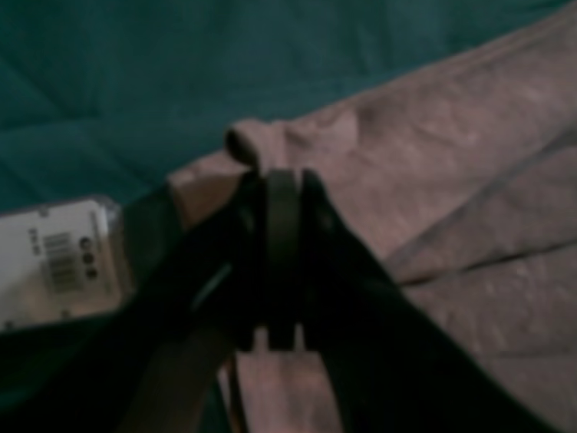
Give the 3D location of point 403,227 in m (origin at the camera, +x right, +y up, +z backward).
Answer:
(0.046, -0.005, -0.167)

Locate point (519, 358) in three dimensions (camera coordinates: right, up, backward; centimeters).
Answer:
(10.0, -6.2, -18.0)

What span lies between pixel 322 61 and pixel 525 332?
145mm

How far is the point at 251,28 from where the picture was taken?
6.94 inches

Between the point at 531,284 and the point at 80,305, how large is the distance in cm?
18.7

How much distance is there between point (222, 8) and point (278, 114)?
0.162 ft

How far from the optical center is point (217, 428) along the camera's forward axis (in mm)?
177

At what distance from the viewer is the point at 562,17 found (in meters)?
0.179

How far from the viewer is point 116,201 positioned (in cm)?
17.4

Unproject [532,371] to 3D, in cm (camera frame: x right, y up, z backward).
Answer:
(10.6, -6.8, -17.9)

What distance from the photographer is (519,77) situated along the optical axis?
0.176 m

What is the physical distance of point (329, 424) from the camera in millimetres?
178

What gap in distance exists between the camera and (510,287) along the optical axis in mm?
180

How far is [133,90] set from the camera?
0.576ft

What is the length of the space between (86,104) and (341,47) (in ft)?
0.358

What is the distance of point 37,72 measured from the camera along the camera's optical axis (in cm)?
17.5

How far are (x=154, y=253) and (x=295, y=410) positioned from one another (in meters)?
0.090

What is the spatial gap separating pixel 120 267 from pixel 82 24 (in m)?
0.102
